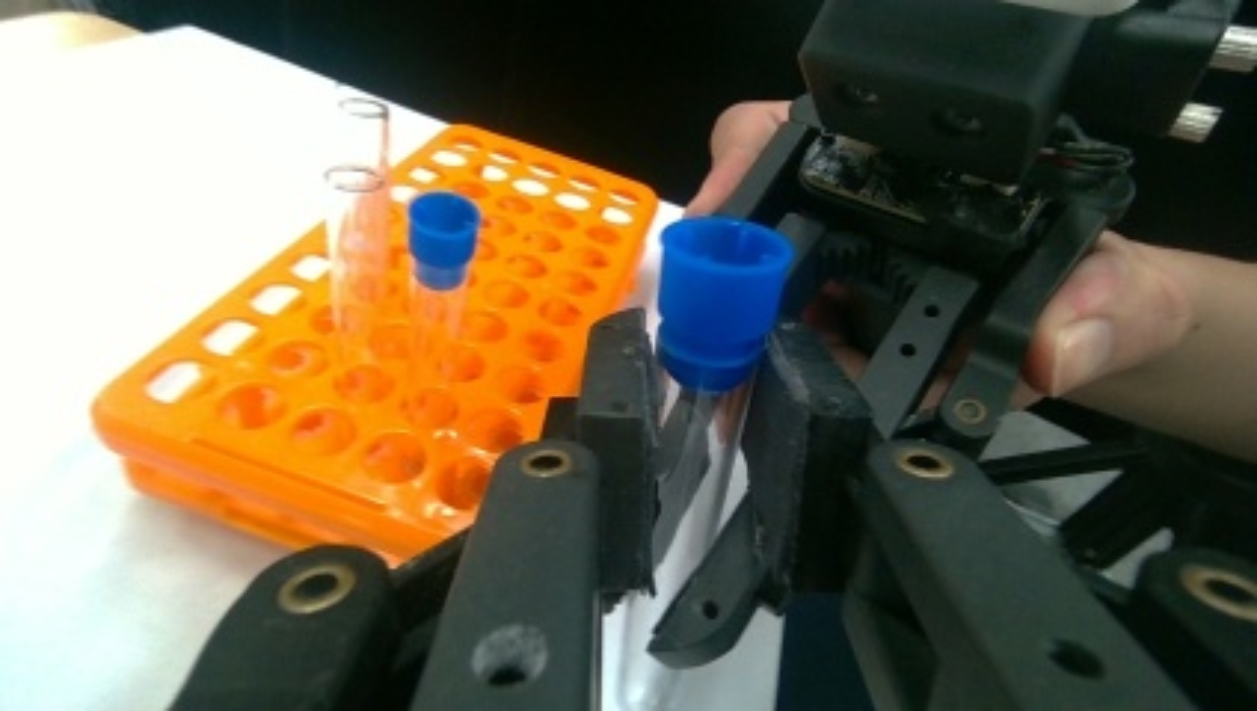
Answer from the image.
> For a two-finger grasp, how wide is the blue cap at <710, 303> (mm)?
17 mm
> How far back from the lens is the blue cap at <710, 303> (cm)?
8.8 cm
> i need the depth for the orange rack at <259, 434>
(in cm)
18.1 cm
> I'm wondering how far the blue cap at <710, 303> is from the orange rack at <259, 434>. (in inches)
5.9 in
